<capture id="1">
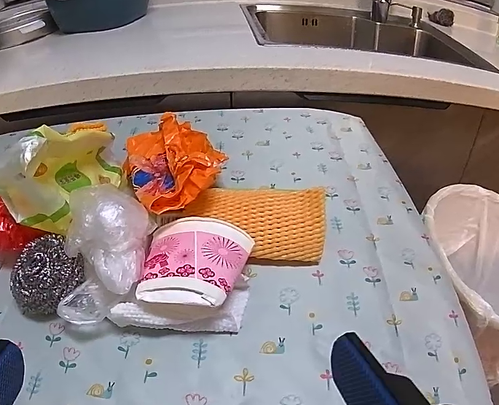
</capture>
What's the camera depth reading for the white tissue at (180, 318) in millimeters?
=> 272
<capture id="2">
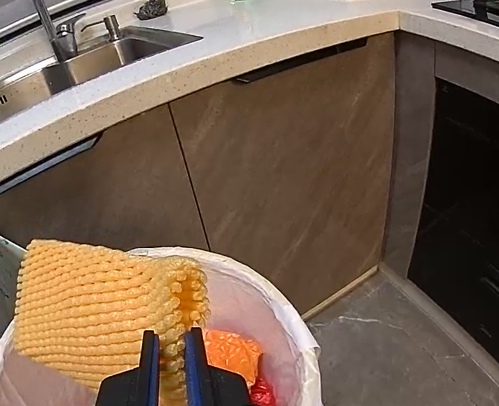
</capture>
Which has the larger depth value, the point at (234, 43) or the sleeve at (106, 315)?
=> point at (234, 43)
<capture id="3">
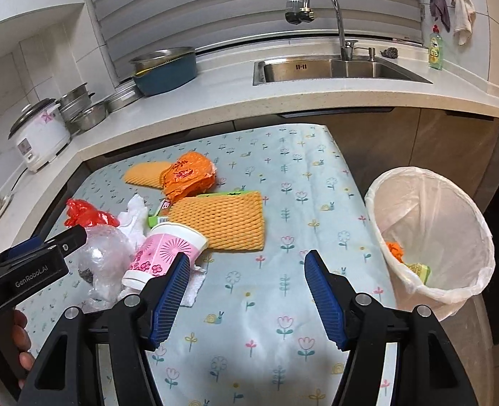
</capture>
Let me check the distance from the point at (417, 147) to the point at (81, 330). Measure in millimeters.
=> 757
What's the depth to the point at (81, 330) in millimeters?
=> 53
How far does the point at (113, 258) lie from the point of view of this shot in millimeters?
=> 216
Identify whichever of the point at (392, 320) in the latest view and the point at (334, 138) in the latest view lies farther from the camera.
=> point at (334, 138) in the latest view
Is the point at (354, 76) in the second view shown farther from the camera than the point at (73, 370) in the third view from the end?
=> yes
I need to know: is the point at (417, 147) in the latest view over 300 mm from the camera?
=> yes
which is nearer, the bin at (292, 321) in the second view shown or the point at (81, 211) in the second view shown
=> bin at (292, 321) in the second view shown
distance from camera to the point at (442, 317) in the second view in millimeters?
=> 967
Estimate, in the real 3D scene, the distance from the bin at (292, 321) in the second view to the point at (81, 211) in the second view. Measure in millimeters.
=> 380
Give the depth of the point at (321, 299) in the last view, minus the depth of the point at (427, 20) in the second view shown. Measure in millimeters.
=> -527
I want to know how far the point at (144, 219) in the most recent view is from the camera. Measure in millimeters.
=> 304
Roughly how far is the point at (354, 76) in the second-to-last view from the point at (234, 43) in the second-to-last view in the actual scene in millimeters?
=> 273
